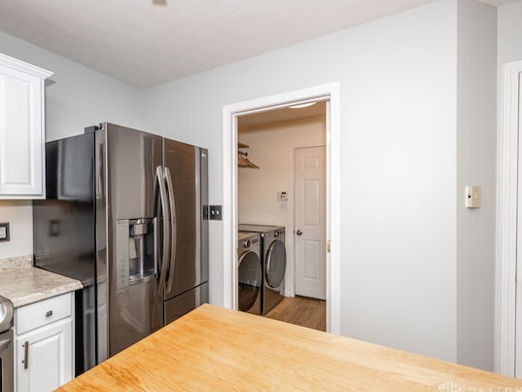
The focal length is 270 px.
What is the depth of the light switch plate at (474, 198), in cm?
152.8
